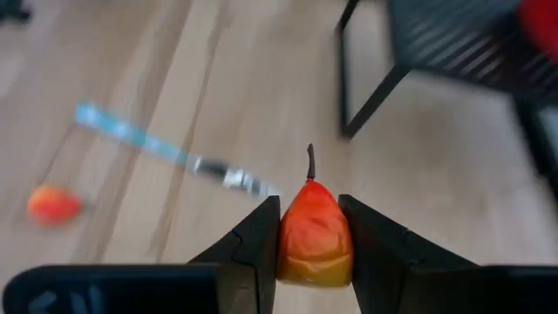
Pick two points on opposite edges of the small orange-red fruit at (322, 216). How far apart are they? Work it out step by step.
True span ≈ 2.0 cm
Edge pixels: (285, 213), (345, 218)
Span in pixels = √((345 - 285)² + (218 - 213)²) = 60 px
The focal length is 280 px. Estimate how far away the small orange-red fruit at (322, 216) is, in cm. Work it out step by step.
Distance from the camera = focal length × true span / span in pixels = 280 × 2.0 / 60 = 9.3 cm
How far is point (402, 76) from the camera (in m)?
0.248
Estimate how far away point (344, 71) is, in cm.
39.3
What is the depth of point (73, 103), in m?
0.290
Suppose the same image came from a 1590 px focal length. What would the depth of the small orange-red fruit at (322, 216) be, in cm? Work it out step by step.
Distance from the camera = focal length × true span / span in pixels = 1590 × 2.0 / 60 = 53.0 cm
